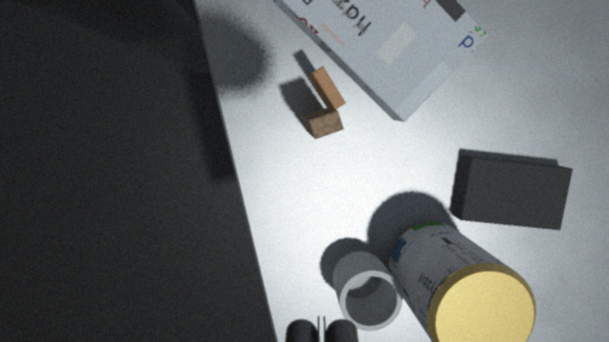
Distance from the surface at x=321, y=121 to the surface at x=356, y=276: 5 inches
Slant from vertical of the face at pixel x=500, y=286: 90°
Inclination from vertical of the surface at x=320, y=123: 89°
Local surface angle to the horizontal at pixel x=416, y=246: 90°
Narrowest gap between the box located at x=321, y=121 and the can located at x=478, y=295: 5 inches
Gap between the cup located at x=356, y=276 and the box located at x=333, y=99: 5 inches
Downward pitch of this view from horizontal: 80°
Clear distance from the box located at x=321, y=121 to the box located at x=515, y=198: 5 inches
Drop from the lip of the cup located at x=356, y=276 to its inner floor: 2 inches
